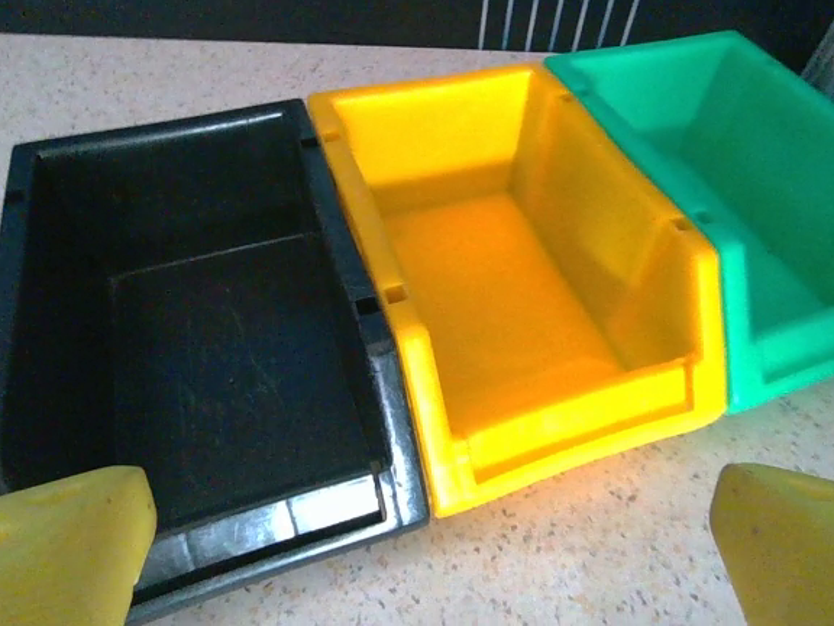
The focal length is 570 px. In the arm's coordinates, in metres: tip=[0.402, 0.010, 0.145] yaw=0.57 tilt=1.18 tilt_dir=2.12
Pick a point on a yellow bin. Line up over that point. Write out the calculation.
Yellow bin: at (579, 431)
Going straight down, the gripper lands: below the image
Offset right in the image: about 0.058 m
Offset up in the image: about 0.058 m
Image right, in the arm's axes = (cos(yaw), sin(yaw)) = (cos(0.57), sin(0.57)) = (0.842, 0.540)
Image up, in the arm's axes = (-sin(yaw), cos(yaw)) = (-0.540, 0.842)
Move = offset right * image right + offset up * image up = 0.058 * (0.842, 0.540) + 0.058 * (-0.540, 0.842) = (0.018, 0.080) m
Goal = tip + move = (0.402, 0.010) + (0.018, 0.080) = (0.420, 0.090) m
Distance to move = sqrt(0.018^2 + 0.080^2) = 0.082 m
Lined up before the move (within 0.02 m)? 0.082 >= 0.02, so no
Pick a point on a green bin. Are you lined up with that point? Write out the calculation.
Green bin: at (797, 351)
Going straight down, the gripper lands: below the image
Offset right in the image: about 0.151 m
Offset up in the image: about 0.091 m
Image right, in the arm's axes = (cos(yaw), sin(yaw)) = (cos(0.57), sin(0.57)) = (0.842, 0.540)
Image up, in the arm's axes = (-sin(yaw), cos(yaw)) = (-0.540, 0.842)
Move = offset right * image right + offset up * image up = 0.151 * (0.842, 0.540) + 0.091 * (-0.540, 0.842) = (0.078, 0.158) m
Goal = tip + move = (0.402, 0.010) + (0.078, 0.158) = (0.480, 0.168) m
Distance to move = sqrt(0.078^2 + 0.158^2) = 0.176 m
Lined up (within 0.02 m)? 0.176 >= 0.02, so no
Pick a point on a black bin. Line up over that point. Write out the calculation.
Black bin: at (277, 541)
Going straight down, the gripper lands: below the image
Offset right in the image: about -0.044 m
Offset up in the image: about 0.021 m
Image right, in the arm's axes = (cos(yaw), sin(yaw)) = (cos(0.57), sin(0.57)) = (0.842, 0.540)
Image up, in the arm's axes = (-sin(yaw), cos(yaw)) = (-0.540, 0.842)
Move = offset right * image right + offset up * image up = -0.044 * (0.842, 0.540) + 0.021 * (-0.540, 0.842) = (-0.048, -0.006) m
Goal = tip + move = (0.402, 0.010) + (-0.048, -0.006) = (0.354, 0.004) m
Distance to move = sqrt((-0.048)^2 + (-0.006)^2) = 0.048 m
Lined up before the move (within 0.02 m)? 0.048 >= 0.02, so no
